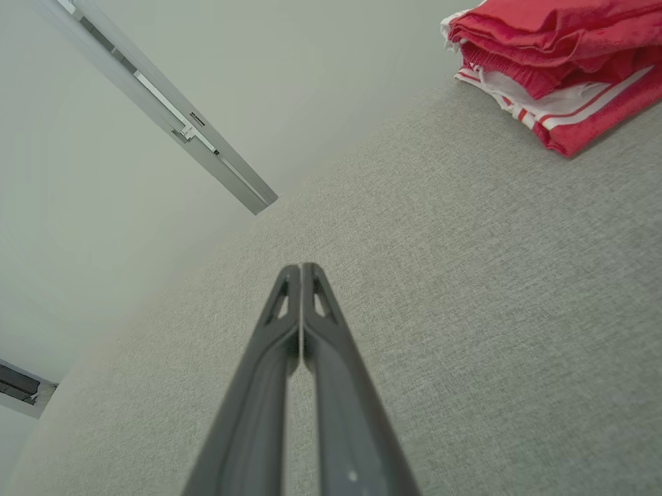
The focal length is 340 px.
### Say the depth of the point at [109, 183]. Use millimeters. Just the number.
713

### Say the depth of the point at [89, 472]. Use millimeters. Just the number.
303

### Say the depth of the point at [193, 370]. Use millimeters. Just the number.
301

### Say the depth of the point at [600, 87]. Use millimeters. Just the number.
222

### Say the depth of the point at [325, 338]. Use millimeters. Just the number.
76

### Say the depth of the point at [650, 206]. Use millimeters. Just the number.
172

